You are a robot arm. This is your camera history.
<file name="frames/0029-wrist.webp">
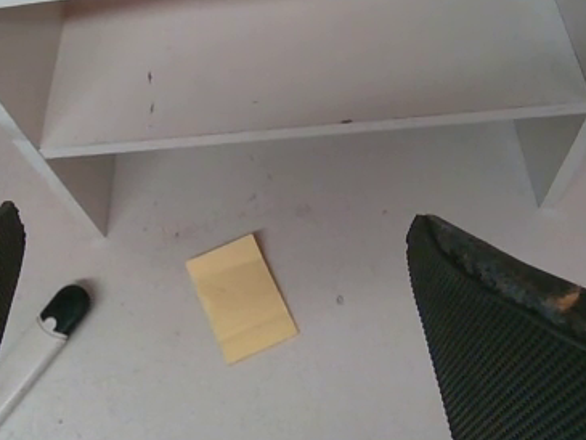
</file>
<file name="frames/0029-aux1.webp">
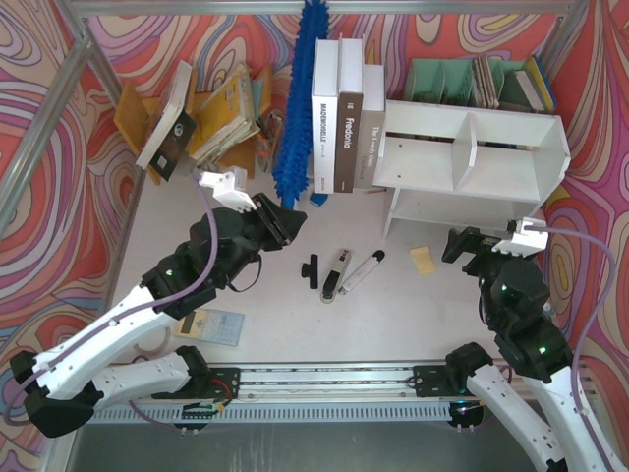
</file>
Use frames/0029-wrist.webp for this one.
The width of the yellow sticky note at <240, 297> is 5.2 cm.
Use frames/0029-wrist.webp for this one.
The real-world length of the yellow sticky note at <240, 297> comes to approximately 7.8 cm.
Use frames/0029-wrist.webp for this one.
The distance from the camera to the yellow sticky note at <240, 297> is 43.2 cm.
